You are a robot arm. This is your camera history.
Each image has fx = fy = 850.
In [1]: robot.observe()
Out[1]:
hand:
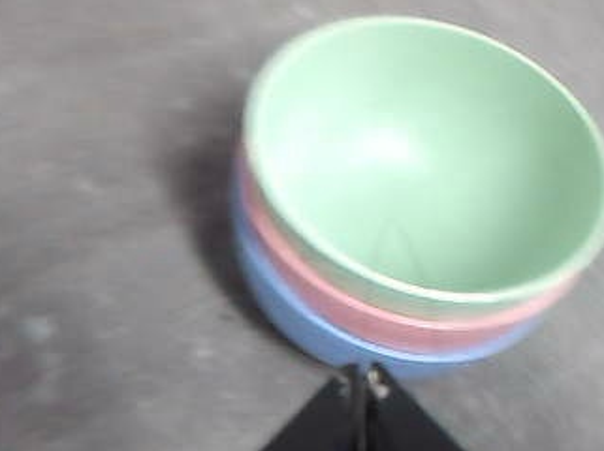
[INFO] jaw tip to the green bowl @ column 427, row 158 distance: 317 millimetres
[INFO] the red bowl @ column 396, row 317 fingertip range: 180 millimetres
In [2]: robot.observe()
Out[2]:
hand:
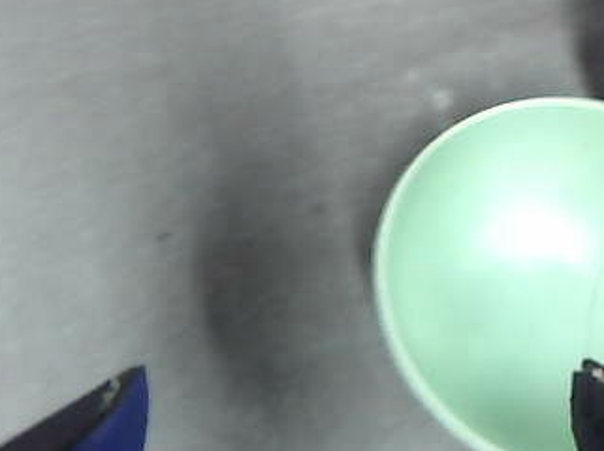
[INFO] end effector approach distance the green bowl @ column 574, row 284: 236 millimetres
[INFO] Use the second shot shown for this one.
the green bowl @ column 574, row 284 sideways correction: 96 millimetres right
